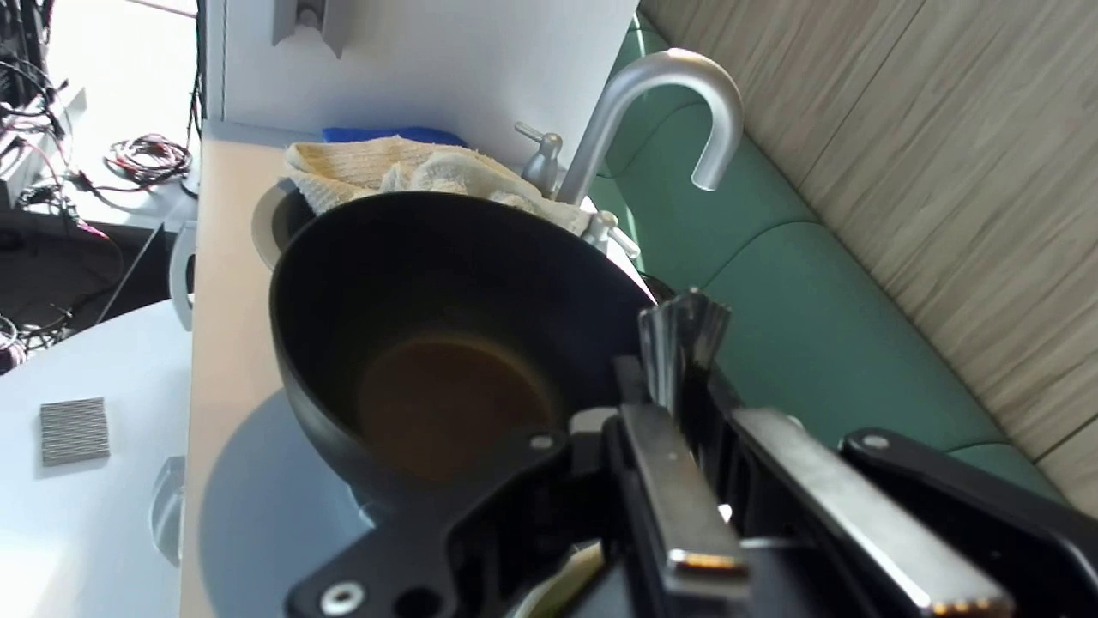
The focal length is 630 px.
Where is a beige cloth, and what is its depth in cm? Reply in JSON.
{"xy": [340, 172], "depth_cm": 42.5}
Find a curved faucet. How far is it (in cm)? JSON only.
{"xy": [680, 67], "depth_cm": 38.2}
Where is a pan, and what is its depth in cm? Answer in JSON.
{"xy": [455, 312], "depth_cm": 31.5}
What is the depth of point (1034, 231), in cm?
126.3
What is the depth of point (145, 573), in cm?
62.5
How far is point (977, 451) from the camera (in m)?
1.213
